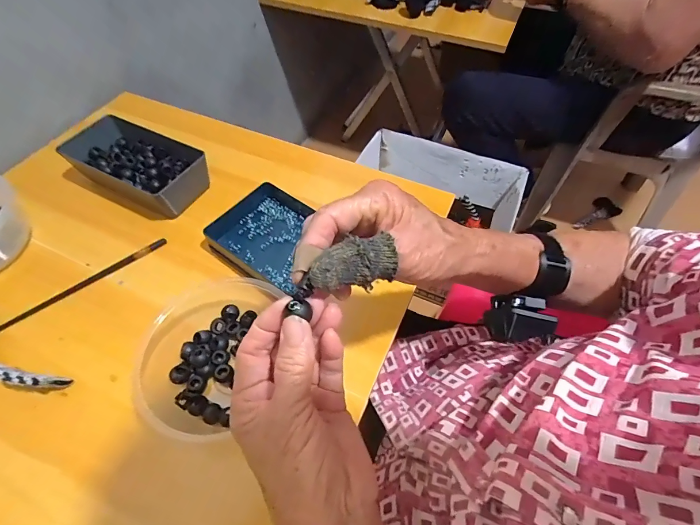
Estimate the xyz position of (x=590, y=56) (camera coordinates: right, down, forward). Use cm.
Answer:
(51.2, -43.7, 75.0)

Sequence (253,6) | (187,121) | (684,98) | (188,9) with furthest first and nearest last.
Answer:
(253,6)
(188,9)
(684,98)
(187,121)

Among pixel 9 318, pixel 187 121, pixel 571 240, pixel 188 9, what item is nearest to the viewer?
pixel 571 240

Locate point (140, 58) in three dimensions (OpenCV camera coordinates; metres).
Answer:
(-0.383, -0.375, 0.676)

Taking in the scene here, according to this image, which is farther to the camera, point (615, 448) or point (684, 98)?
point (684, 98)

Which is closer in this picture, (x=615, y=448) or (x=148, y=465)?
(x=615, y=448)

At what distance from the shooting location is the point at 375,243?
23.0 centimetres

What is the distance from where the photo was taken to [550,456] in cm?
20.1

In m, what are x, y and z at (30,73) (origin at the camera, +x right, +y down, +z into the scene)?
(-0.523, -0.310, 0.611)

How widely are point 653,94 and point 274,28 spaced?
96.0 cm

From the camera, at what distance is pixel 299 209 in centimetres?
46.7

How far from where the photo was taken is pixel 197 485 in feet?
1.00

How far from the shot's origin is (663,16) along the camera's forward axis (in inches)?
20.94

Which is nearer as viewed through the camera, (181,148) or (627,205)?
(181,148)

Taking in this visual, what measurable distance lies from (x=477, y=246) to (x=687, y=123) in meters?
0.81

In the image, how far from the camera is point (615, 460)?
19.0 cm

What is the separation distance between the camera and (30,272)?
433 millimetres

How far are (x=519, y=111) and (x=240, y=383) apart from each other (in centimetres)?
84.9

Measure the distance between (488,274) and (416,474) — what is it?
166 mm

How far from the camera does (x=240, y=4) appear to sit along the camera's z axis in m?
0.83

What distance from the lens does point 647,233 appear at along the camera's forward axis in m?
0.32

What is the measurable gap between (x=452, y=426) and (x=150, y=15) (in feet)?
2.87

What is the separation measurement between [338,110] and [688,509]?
1318mm
